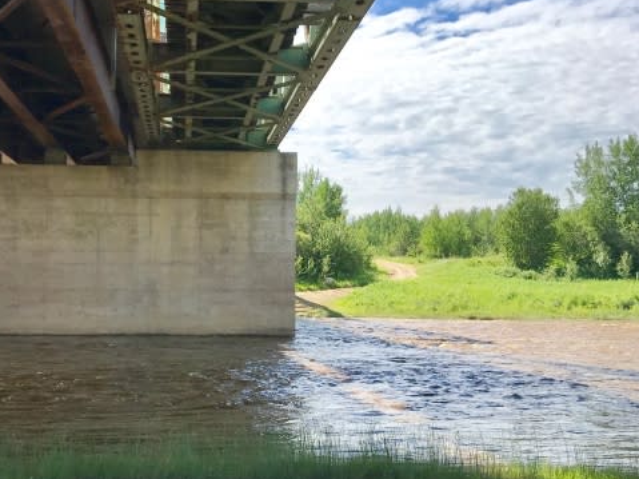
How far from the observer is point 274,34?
14.4 metres

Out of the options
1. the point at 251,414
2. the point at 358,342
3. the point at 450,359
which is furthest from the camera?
the point at 358,342

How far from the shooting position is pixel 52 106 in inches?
850

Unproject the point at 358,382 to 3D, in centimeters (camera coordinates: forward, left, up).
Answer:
(1633, -76, -285)

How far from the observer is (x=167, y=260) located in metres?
25.7

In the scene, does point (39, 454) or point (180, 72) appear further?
point (180, 72)

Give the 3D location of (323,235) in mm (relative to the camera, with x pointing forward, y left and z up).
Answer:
(65010, -279, 315)

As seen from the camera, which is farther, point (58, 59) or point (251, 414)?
point (58, 59)

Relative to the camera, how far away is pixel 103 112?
17.3 meters

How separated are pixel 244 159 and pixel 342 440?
17.8m

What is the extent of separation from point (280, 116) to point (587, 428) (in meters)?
12.3

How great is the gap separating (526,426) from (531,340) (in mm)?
18603

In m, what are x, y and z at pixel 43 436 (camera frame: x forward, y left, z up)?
(9.52, 3.32, -2.38)

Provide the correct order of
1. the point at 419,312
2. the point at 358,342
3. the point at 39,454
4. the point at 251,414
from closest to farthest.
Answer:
the point at 39,454 → the point at 251,414 → the point at 358,342 → the point at 419,312

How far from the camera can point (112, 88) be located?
56.7 feet

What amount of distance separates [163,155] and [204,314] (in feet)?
17.3

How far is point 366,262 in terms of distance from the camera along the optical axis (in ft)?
227

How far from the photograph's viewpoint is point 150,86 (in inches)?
686

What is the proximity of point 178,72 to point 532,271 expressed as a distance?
68.7 m

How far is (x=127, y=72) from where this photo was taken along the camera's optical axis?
16.7m

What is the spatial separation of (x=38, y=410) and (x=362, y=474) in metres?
6.86

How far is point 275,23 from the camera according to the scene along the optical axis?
14577 millimetres

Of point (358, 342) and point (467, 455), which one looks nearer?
point (467, 455)
